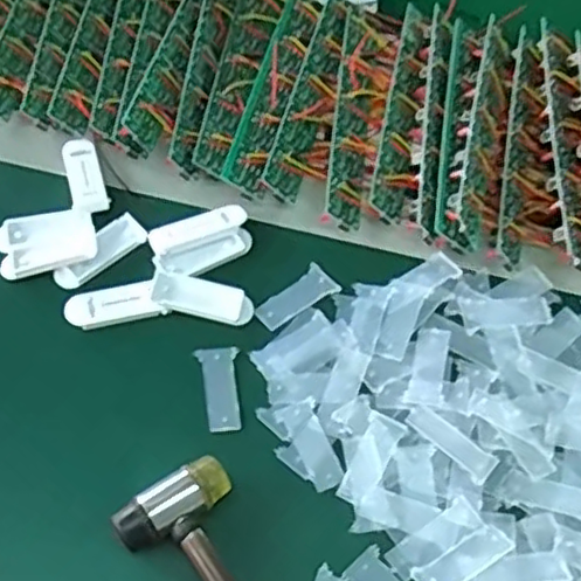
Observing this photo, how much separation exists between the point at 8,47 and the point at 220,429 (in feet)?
0.961

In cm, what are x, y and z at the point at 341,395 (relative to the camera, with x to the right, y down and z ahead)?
(2.7, 5.6, 40.0)

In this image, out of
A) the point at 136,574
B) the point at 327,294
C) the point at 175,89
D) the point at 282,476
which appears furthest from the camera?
the point at 175,89

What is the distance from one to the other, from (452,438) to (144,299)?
0.181 meters

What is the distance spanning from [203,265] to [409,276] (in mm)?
117

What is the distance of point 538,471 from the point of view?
0.392 meters

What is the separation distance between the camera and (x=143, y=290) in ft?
1.366

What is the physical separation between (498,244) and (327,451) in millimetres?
155

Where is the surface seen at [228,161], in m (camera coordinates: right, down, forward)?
(-0.038, -0.076, 0.463)

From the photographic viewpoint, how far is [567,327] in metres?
0.439

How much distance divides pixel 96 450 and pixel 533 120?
1.120ft

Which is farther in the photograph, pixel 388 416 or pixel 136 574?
pixel 388 416

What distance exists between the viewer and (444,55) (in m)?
0.524

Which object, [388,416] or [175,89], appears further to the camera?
[175,89]

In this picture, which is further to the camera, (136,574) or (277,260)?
(277,260)

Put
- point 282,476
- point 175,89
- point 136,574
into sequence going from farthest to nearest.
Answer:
point 175,89, point 282,476, point 136,574

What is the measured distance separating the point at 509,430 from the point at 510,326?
2.50 inches

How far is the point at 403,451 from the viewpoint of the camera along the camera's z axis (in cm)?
38.5

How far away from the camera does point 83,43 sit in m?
0.505

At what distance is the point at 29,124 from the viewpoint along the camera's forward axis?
1.565 feet

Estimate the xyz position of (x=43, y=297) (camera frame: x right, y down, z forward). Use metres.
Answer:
(-0.141, 0.003, 0.417)

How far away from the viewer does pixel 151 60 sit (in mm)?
493

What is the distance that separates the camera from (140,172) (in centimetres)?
46.8
